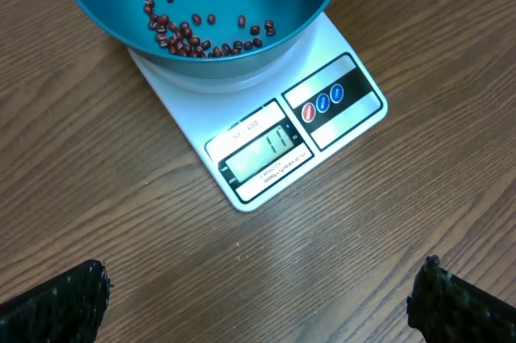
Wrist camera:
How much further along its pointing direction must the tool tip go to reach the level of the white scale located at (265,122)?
~16.7 centimeters
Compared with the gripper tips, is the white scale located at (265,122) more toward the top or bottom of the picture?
top
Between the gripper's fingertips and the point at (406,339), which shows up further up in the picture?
the gripper's fingertips
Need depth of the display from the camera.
~24.8 centimeters
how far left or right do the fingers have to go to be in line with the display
right 0.3 centimeters
